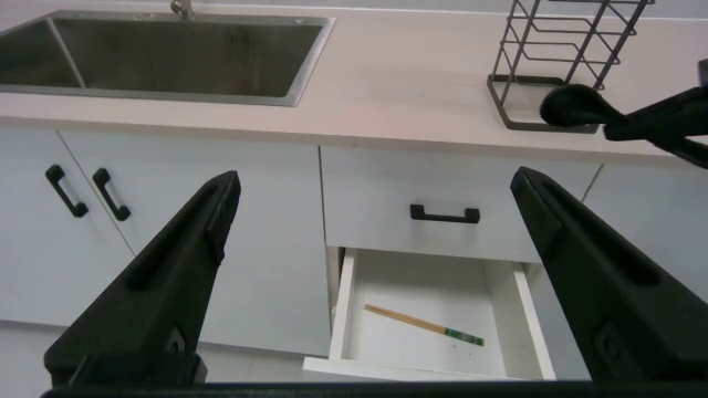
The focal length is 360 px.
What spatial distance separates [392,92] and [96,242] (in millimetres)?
602

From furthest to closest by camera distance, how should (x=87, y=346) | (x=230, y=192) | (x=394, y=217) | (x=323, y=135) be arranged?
(x=394, y=217)
(x=323, y=135)
(x=230, y=192)
(x=87, y=346)

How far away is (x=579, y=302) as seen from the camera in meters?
0.094

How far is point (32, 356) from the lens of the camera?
0.953m

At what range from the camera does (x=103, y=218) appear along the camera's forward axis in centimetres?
62.6

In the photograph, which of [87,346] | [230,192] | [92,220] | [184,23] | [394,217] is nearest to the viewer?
[87,346]

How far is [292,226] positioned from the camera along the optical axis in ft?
1.933

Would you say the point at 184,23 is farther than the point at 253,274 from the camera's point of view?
Yes

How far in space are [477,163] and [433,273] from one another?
360 millimetres

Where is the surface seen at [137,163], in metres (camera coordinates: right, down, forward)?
(-0.316, -0.063, 0.532)

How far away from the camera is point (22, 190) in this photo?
0.598 meters

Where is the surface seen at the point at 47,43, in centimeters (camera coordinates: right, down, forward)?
(-70.2, -37.4, 82.9)

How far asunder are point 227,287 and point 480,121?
1.835 feet

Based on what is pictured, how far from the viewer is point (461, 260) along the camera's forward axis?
798 millimetres

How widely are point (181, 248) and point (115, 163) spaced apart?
0.547m

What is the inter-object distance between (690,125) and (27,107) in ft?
2.422

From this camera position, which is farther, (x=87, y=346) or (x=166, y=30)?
(x=166, y=30)

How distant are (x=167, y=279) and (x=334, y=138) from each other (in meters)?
0.386

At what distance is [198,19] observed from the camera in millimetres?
813

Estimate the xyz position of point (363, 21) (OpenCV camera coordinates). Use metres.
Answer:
(0.026, -0.419, 0.821)

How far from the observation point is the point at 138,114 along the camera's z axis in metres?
0.487

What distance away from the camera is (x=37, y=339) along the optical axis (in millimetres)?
979
